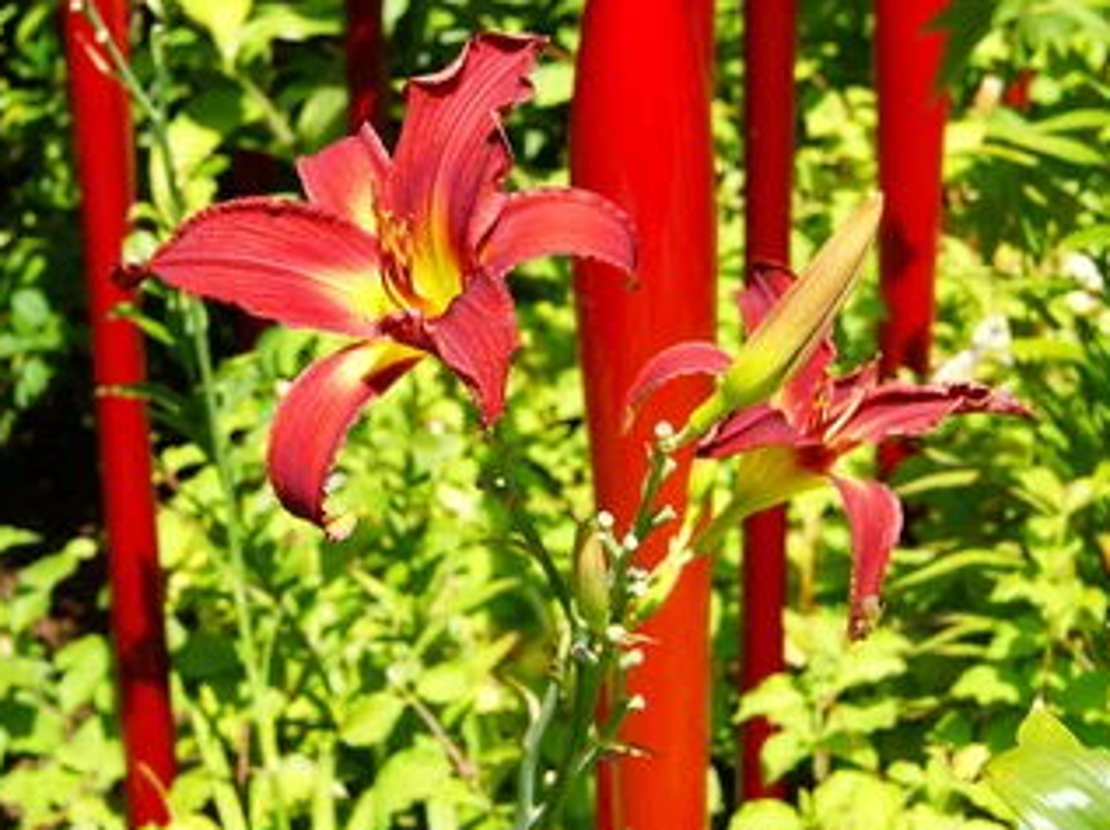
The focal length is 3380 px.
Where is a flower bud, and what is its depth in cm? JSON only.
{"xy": [796, 320], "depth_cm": 112.3}
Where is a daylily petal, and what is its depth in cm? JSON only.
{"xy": [456, 155], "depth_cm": 117.4}
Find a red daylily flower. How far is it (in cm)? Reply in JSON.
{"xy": [393, 257], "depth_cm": 119.2}
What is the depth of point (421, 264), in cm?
119.5
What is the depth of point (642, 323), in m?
1.32
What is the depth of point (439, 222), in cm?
118.5
